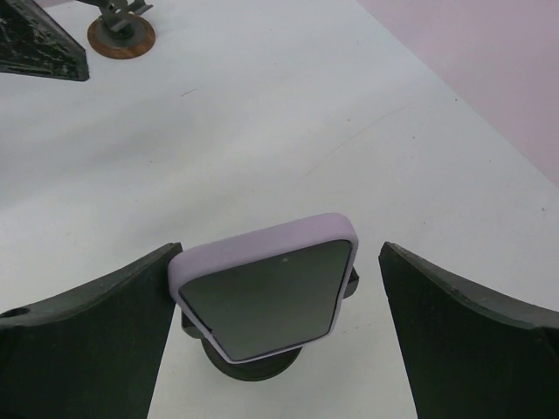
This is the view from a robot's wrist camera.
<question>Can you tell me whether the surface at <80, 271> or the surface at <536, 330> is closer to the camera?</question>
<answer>The surface at <536, 330></answer>
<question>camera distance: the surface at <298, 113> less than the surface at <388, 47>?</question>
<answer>Yes</answer>
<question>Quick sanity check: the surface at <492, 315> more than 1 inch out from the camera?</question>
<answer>Yes</answer>
